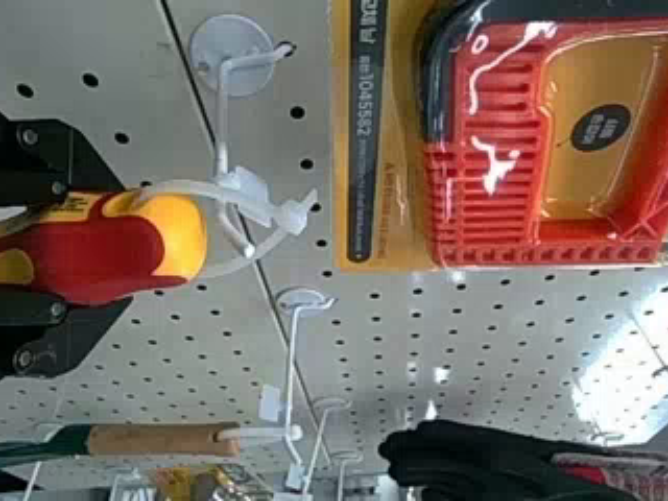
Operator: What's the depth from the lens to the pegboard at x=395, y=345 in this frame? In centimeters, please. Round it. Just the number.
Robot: 36
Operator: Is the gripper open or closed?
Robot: Closed around a red and yellow handle
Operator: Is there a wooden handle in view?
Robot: Yes, a tool with a wooden handle is at the lower left.
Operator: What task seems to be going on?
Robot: Handling a tool at a hook
